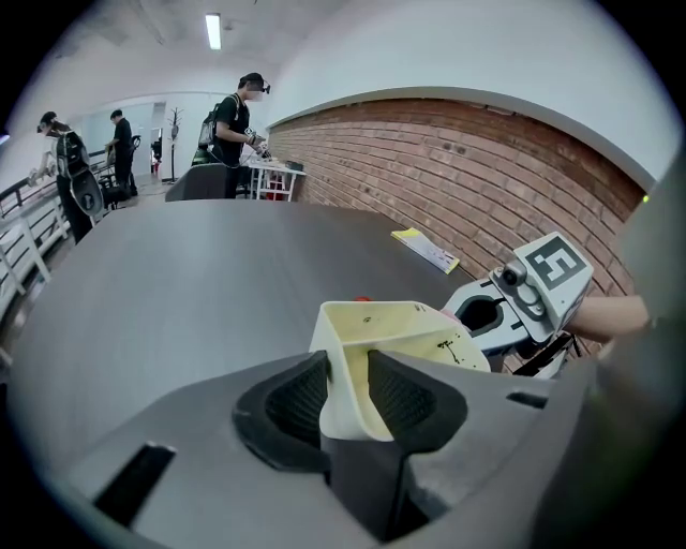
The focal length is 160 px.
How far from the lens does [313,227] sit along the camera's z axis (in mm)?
463

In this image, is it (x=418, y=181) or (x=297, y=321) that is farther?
(x=418, y=181)

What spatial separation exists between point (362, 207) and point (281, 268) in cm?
90.2

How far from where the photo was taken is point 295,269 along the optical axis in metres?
0.29

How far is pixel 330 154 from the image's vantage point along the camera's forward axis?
4.088ft

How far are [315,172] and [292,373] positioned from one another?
1.78m

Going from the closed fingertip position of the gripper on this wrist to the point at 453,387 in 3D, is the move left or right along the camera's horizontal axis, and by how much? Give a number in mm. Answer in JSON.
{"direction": "right", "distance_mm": 41}

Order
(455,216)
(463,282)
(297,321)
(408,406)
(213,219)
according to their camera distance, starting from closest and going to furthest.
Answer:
(408,406) → (297,321) → (213,219) → (463,282) → (455,216)

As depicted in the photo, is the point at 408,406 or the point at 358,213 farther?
the point at 358,213

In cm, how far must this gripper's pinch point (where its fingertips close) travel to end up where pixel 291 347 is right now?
10.3

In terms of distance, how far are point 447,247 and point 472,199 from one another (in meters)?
0.23

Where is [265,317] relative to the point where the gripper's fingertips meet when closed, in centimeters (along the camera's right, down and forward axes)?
(-11.2, 0.7, 8.6)

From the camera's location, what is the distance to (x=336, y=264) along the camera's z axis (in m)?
0.34

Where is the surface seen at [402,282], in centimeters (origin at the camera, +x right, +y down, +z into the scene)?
(13.4, 2.4, 36.6)

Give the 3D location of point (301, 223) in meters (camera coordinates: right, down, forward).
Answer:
(-0.129, -0.145, 0.464)

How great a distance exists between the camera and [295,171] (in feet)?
5.28

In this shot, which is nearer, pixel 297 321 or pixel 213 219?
pixel 297 321

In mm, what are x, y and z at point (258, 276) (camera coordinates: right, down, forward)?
(-142, 6, 249)

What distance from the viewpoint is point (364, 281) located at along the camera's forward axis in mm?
325

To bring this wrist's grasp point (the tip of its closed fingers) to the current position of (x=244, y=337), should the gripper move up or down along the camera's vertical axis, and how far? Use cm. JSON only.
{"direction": "down", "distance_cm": 2.4}

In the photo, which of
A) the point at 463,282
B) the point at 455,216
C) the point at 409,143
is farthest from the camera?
the point at 409,143

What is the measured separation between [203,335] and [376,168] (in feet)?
3.58

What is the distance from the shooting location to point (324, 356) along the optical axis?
10.5 cm

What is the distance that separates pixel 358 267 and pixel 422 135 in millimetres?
808

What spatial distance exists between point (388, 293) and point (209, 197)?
1180 mm

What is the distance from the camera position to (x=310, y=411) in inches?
3.18

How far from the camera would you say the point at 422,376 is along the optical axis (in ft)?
0.23
